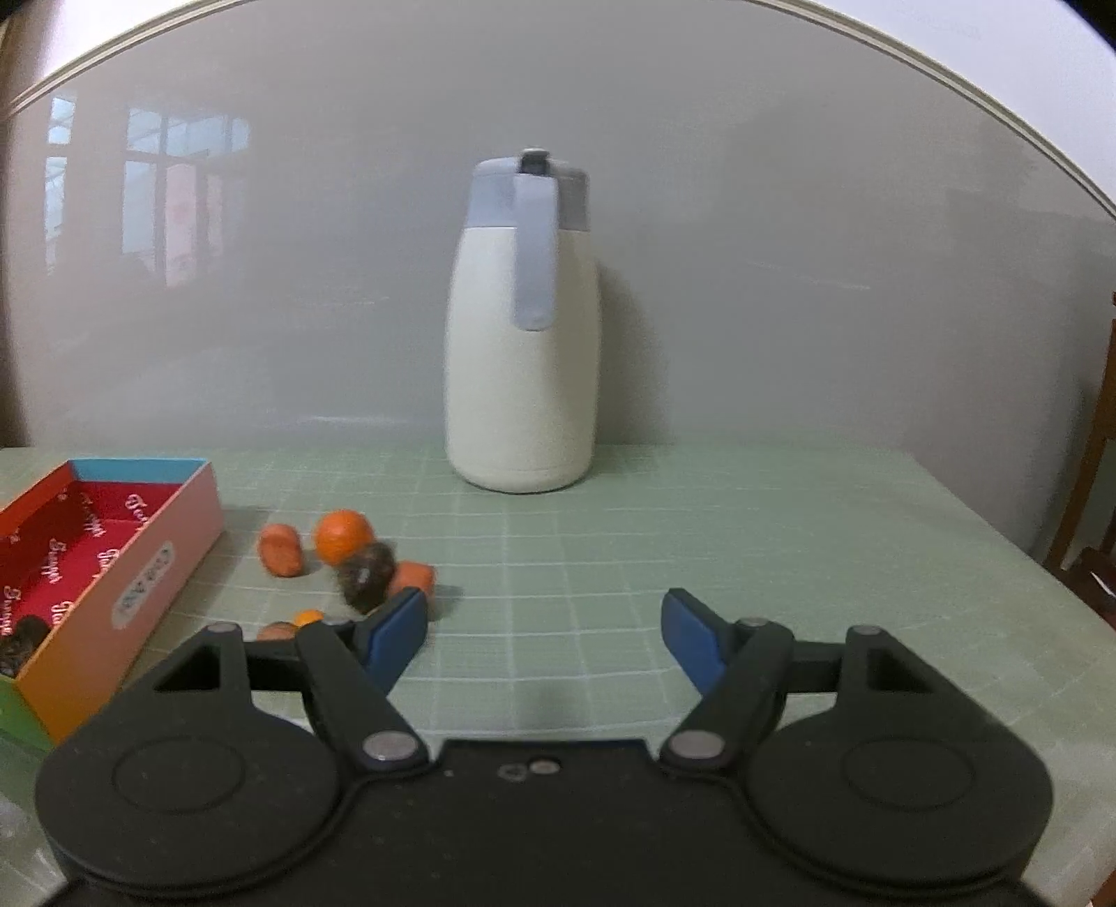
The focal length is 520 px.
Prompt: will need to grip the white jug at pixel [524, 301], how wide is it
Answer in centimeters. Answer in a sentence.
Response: For the white jug at pixel [524, 301], the width is 12.0 cm.

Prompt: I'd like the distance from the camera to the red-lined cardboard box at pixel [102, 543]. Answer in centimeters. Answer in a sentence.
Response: The red-lined cardboard box at pixel [102, 543] has a depth from the camera of 29.8 cm.

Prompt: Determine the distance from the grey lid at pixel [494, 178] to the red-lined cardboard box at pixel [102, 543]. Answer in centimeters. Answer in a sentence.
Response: Going straight from the grey lid at pixel [494, 178] to the red-lined cardboard box at pixel [102, 543] covers 41.5 cm.

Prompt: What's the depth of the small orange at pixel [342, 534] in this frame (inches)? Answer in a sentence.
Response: Along the camera's viewing axis, the small orange at pixel [342, 534] is 11.7 in out.

